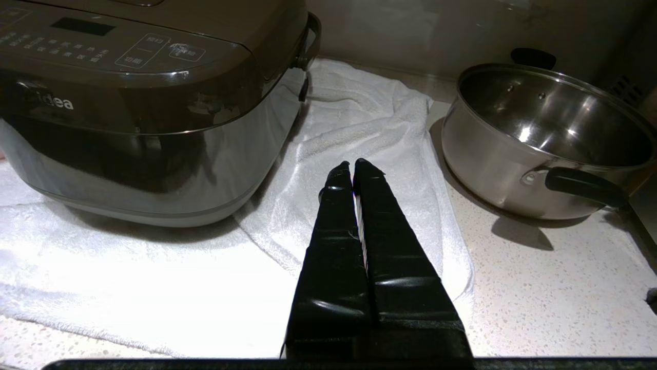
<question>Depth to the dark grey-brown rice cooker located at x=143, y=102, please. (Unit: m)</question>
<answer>About 0.222 metres</answer>
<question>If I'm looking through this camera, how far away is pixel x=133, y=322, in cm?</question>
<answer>About 29.0 centimetres</answer>
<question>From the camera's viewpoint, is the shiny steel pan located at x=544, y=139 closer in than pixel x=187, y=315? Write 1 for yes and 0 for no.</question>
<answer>0</answer>
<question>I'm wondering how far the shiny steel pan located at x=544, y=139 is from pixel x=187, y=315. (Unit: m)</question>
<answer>About 0.532 metres</answer>
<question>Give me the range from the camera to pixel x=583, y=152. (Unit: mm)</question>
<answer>About 462 millimetres</answer>
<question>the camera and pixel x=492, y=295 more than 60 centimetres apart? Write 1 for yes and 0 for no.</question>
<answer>0</answer>
